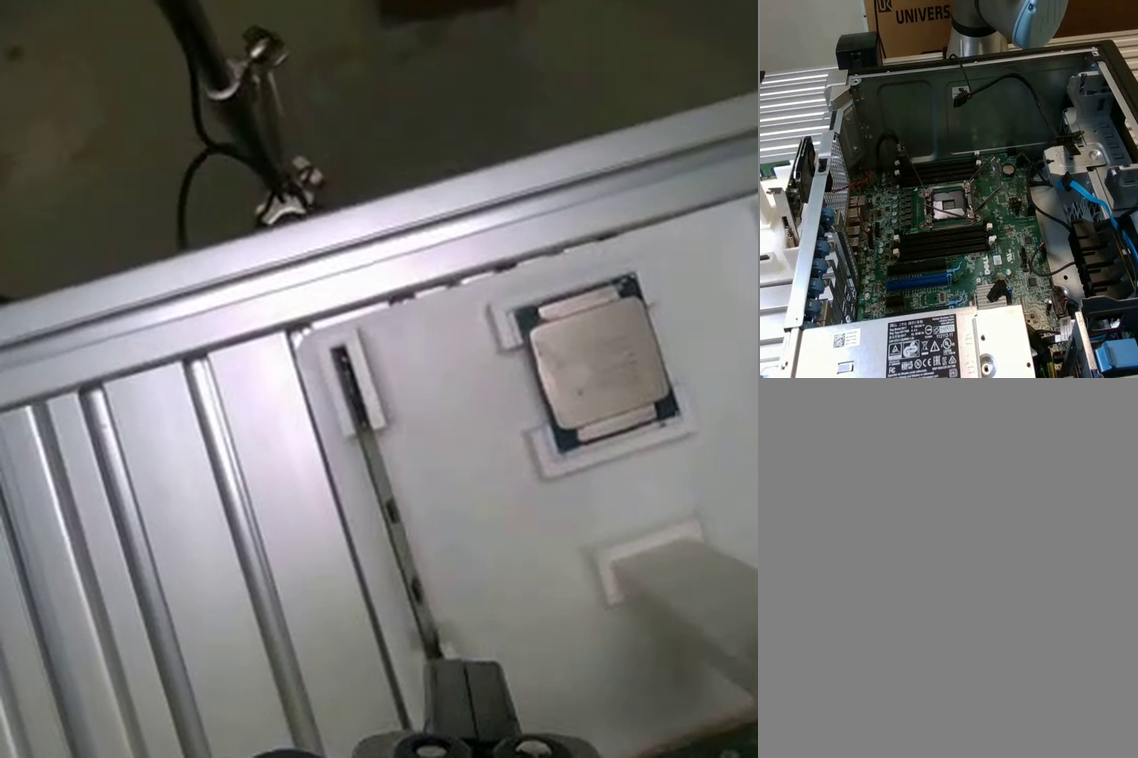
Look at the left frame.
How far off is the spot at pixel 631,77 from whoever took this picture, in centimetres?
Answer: 116.4 centimetres.
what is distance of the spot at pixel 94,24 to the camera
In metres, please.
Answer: 1.165 metres.
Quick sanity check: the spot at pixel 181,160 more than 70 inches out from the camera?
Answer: No.
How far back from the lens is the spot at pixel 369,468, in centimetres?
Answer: 29.4 centimetres.
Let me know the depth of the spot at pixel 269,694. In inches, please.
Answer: 11.7 inches.
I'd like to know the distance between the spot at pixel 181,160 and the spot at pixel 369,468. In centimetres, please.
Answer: 95.8 centimetres.
